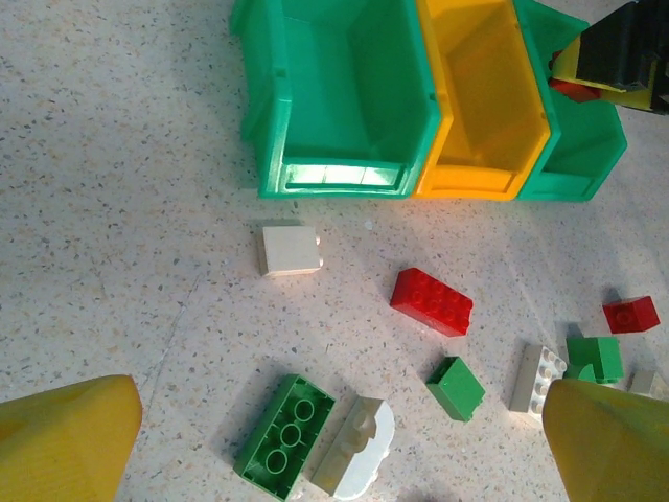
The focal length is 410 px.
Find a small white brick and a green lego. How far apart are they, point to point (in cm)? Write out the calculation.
Small white brick: pixel (541, 366), depth ≈ 35.4 cm
Green lego: pixel (270, 460), depth ≈ 24.0 cm
Difference across the image ≈ 22.1 cm
Depth difference = 35.4 − 24.0 = 11.4 cm
Straight-line distance = √(difference across the image² + depth difference²) = √(22.1² + 11.4²) = 24.9 cm
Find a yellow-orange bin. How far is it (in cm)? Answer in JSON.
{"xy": [493, 133], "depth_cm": 37.9}
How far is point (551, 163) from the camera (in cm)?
44.6
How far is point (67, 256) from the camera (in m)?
0.230
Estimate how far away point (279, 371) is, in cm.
26.9
